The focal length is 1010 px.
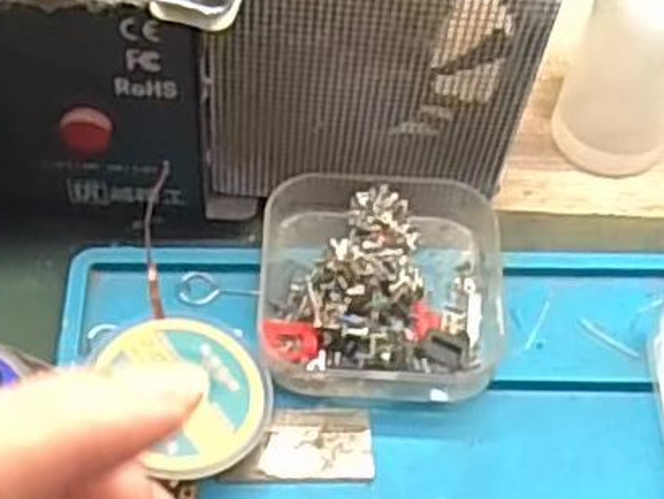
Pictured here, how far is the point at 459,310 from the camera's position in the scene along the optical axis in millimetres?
271

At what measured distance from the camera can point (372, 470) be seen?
250 mm

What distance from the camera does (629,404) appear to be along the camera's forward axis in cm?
26.4

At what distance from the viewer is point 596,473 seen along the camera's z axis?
253mm

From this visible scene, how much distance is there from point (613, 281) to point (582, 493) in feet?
0.214

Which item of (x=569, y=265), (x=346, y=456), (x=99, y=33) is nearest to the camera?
(x=99, y=33)

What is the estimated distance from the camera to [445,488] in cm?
24.8

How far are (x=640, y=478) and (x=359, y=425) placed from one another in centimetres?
7.0

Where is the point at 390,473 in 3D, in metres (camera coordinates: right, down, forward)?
(0.014, 0.055, 0.250)

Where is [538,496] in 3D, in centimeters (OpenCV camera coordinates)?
(5.0, 6.0, 24.9)

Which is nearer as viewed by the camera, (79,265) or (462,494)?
(462,494)

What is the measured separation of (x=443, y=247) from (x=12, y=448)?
18.4cm

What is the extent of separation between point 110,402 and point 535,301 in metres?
0.178

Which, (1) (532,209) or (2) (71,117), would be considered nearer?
(2) (71,117)

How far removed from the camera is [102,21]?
22.5 centimetres

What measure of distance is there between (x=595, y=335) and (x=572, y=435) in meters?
0.032

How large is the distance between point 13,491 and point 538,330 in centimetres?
18.7

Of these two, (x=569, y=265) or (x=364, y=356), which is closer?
(x=364, y=356)

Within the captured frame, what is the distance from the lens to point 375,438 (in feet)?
0.834

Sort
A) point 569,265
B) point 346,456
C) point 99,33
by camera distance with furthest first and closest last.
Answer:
point 569,265
point 346,456
point 99,33

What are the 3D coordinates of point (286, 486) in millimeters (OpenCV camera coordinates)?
(-11, 58, 248)

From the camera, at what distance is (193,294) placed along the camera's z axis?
10.99 inches

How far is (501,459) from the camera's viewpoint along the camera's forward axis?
0.253 m
